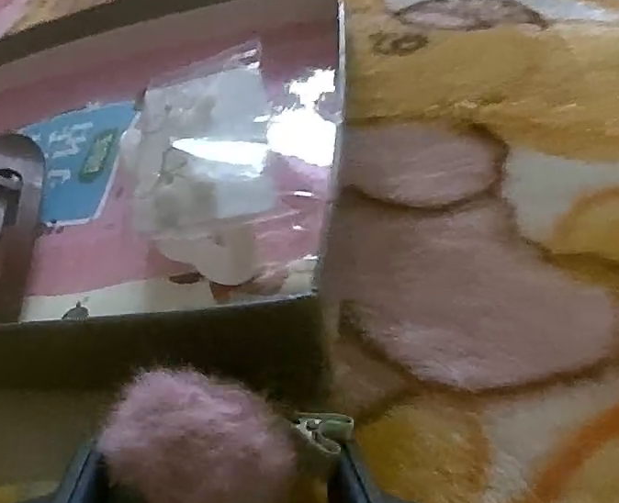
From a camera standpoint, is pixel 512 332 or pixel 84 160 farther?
pixel 84 160

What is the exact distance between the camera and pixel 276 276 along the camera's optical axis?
6.73 inches

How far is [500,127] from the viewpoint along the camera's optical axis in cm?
21.2

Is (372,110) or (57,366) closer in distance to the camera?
(57,366)

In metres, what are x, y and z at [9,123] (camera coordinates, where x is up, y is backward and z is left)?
(0.079, -0.287, 0.169)

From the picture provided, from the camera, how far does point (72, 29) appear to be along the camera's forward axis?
30.1cm

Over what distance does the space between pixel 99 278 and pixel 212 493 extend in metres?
0.112

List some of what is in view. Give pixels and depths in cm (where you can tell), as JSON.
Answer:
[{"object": "brown box", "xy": [40, 346], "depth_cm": 13.3}, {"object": "fluffy pink pompom hair tie", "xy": [196, 456]}]

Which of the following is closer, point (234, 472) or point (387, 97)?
point (234, 472)

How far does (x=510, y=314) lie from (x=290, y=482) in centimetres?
8.4

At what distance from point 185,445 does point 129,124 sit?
0.615 feet

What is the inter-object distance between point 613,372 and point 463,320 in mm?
47

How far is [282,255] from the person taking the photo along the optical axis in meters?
0.175

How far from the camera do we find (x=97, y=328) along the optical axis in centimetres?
12.4

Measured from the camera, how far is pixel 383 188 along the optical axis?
0.201 m

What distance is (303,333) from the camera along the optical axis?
125 mm

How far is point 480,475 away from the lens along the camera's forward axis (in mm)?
125

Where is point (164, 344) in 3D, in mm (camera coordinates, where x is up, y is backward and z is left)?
(-22, -128, 34)
